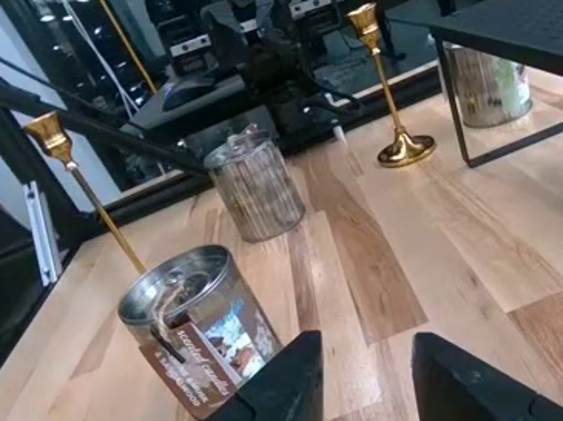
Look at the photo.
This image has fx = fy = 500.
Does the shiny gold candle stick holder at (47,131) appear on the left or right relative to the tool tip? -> left
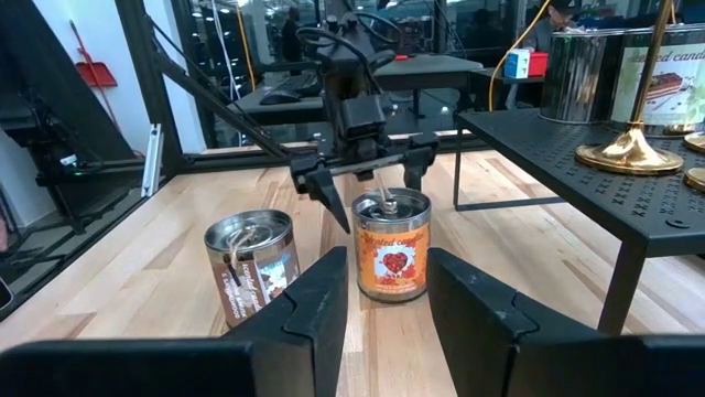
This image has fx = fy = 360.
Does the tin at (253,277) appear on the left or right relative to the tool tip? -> left
